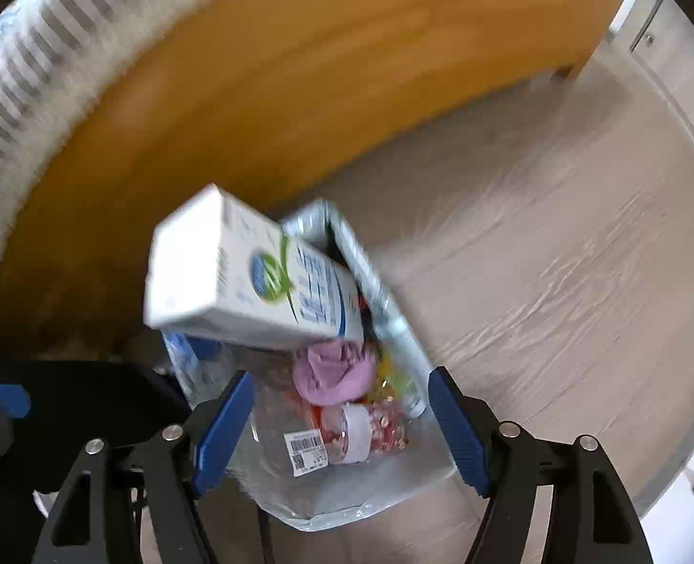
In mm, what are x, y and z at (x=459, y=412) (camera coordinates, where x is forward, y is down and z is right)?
(84, 42, 37)

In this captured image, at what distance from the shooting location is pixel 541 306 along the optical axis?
33.4 centimetres

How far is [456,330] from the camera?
35.2cm

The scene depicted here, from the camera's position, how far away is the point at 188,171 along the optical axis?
20.6cm

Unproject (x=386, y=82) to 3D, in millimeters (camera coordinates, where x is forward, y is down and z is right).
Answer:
(238, -194, 39)

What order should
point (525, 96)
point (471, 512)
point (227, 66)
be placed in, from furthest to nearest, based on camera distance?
point (525, 96) → point (471, 512) → point (227, 66)

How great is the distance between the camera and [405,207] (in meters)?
0.389

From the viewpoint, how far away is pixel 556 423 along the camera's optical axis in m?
0.301

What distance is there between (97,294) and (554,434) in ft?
2.021

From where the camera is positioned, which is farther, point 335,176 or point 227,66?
point 335,176

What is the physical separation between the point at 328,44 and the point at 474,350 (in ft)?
1.189

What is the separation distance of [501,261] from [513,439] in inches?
13.25

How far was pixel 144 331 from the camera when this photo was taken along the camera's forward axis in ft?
1.293

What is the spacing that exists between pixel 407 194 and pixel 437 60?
193 mm

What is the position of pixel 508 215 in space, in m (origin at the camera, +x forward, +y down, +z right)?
(0.362, -0.095, 0.227)

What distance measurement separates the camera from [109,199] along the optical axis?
0.165m

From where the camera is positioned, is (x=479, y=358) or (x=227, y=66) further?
(x=479, y=358)

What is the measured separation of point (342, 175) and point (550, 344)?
0.378 meters

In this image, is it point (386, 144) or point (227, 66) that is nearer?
point (227, 66)

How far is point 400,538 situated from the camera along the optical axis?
30.1 centimetres

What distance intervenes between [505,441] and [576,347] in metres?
0.373

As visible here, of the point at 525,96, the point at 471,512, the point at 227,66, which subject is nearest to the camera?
the point at 227,66

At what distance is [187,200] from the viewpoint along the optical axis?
0.774 feet
